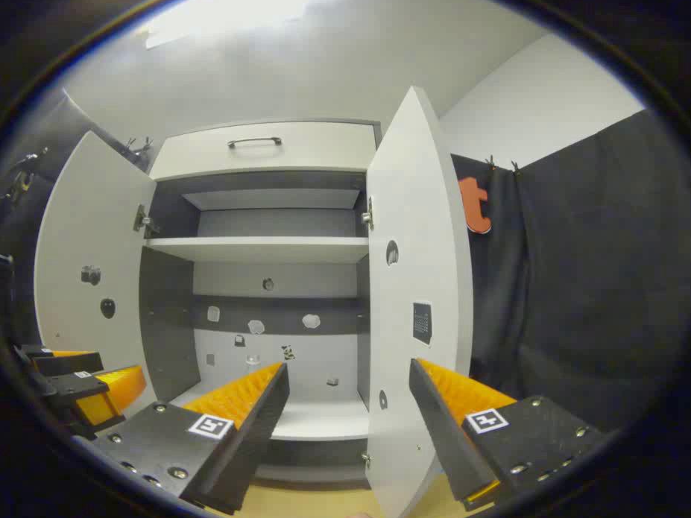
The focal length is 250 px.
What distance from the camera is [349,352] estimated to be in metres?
0.621

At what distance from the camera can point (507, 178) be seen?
958 mm

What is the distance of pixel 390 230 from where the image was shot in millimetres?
323

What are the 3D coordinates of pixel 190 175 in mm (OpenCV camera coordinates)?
(-324, -201, 392)

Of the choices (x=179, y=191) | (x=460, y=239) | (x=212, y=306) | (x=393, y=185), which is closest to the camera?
(x=460, y=239)

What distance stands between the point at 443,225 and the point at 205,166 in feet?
1.543

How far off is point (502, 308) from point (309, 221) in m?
0.846

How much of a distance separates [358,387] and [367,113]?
2.557 meters

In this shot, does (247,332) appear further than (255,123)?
Yes

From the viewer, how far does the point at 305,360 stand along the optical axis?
23.57 inches

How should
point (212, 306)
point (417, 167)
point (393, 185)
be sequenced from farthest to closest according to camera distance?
point (212, 306) → point (393, 185) → point (417, 167)

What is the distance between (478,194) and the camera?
896 millimetres

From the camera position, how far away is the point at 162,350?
1.263 ft

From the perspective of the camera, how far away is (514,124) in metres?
1.050

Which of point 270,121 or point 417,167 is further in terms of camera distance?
point 270,121

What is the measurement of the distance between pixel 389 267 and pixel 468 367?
7.77 inches

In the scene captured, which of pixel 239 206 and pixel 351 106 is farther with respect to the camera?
pixel 351 106

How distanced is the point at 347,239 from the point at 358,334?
1.092ft

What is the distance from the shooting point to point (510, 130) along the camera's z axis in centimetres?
109.9

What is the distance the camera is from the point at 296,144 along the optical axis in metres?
0.443

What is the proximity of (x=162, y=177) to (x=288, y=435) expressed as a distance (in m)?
0.682

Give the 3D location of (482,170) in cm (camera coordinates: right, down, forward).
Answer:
(66.9, -49.6, 94.7)

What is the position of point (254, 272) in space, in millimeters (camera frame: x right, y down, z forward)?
(-249, 41, 614)
